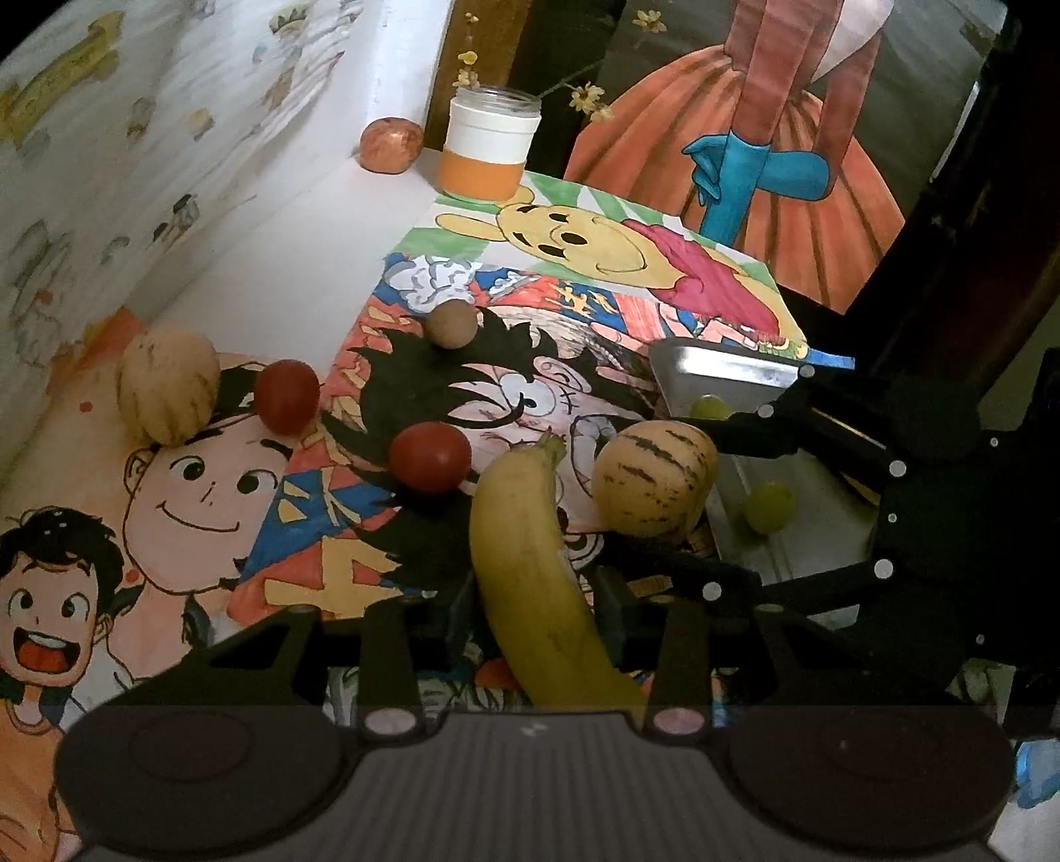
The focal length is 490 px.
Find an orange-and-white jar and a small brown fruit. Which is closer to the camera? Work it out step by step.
Orange-and-white jar: pixel (489, 150), depth ≈ 37.7 cm
Small brown fruit: pixel (452, 323), depth ≈ 25.4 cm
Compare the depths: 25.4 < 37.7
Answer: small brown fruit
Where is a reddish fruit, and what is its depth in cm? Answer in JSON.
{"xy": [391, 144], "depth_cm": 39.3}
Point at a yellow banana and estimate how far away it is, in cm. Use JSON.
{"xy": [530, 584], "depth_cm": 14.8}
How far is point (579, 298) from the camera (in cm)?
32.2
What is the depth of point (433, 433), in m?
0.19
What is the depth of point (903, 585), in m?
0.13
